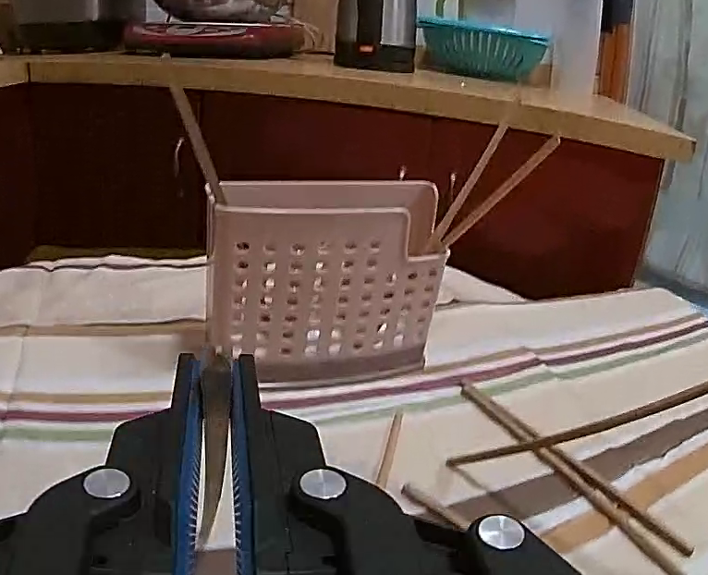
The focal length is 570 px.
1. How far off is pixel x=11, y=185 from whoever took this picture (m)?
0.881 meters
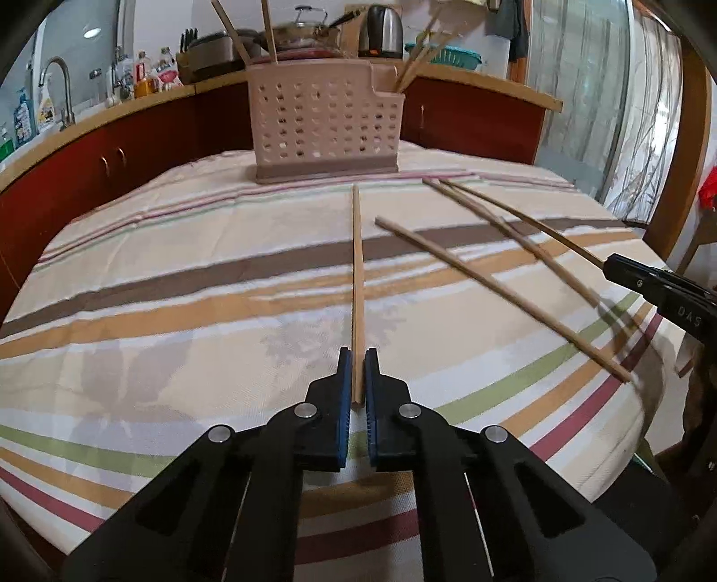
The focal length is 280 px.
2. How far off is pixel x=234, y=258 from whoever took this picture (m)?
0.194 meters
